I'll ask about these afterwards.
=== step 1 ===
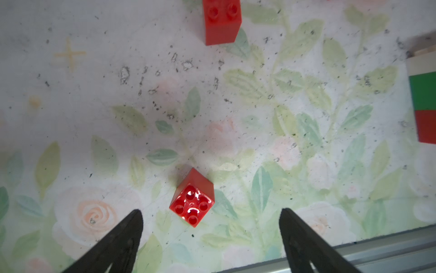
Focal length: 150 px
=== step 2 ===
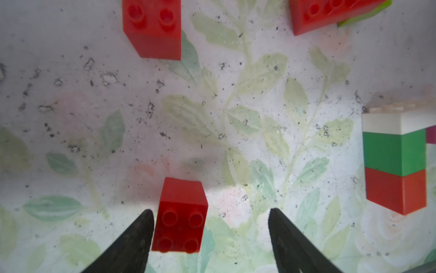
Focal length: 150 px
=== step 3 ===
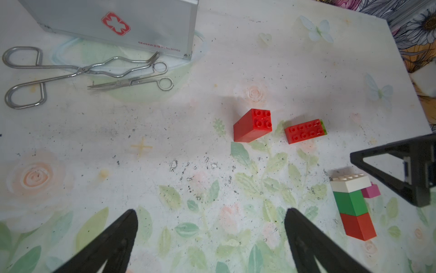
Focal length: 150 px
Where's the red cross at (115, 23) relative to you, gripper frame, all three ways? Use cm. left by 15.4 cm; up by 12.2 cm; forward by 22.8 cm
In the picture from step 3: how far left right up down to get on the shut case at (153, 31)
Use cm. left by 9.9 cm; up by 11.3 cm
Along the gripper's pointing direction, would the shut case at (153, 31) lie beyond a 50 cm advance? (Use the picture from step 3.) no
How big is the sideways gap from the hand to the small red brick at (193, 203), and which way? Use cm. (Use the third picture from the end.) left by 2.0 cm
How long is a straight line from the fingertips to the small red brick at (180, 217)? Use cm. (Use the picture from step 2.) roughly 2.0 cm
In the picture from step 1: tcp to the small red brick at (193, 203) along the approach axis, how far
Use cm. roughly 4.0 cm
